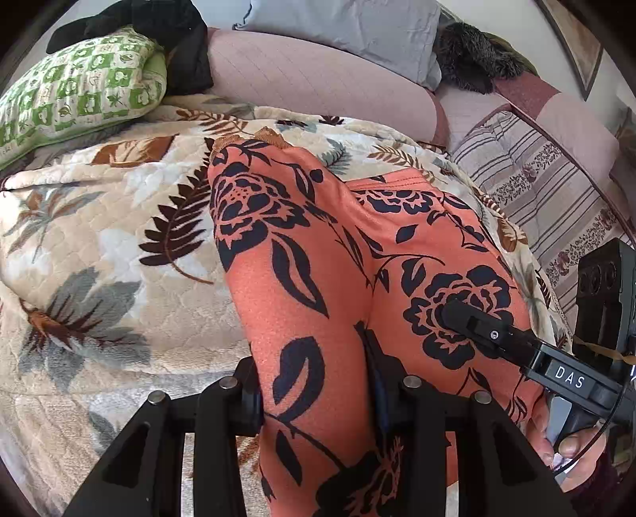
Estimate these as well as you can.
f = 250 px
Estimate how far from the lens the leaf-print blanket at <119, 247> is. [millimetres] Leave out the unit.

166

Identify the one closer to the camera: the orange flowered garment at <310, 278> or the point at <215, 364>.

orange flowered garment at <310, 278>

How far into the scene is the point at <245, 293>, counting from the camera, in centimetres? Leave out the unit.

9.0

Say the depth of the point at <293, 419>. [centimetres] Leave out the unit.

6.7

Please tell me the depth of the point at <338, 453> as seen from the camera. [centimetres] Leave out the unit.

6.5

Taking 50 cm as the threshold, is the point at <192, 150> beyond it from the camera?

Nope.

